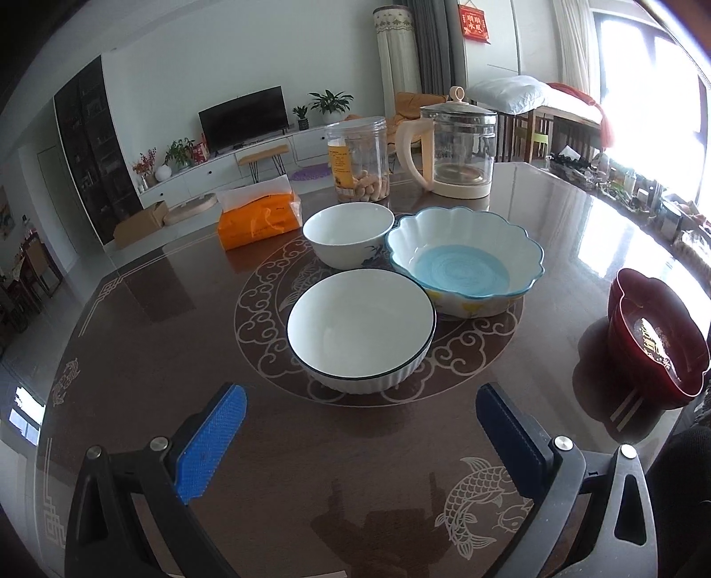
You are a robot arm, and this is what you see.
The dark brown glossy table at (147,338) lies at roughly 302 mm from the camera.
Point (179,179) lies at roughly 2101 mm from the camera.
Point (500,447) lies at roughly 83 mm from the camera.
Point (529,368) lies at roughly 214 mm from the camera.
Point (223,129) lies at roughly 2056 mm from the camera.
